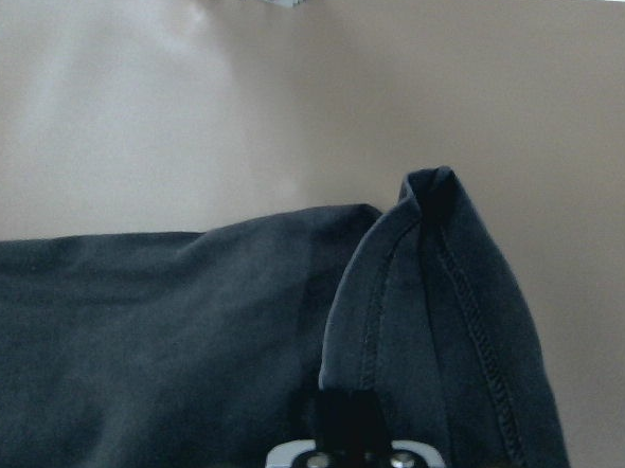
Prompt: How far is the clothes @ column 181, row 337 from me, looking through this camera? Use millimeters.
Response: 173 millimeters

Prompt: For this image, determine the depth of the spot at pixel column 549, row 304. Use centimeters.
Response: 18.6 centimeters

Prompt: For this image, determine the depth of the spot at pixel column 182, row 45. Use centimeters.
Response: 27.8 centimeters

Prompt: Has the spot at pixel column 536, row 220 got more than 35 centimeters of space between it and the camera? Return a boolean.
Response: false

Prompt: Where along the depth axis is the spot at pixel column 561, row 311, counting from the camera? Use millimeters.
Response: 184 millimeters

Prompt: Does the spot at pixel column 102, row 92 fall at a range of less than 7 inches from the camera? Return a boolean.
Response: false

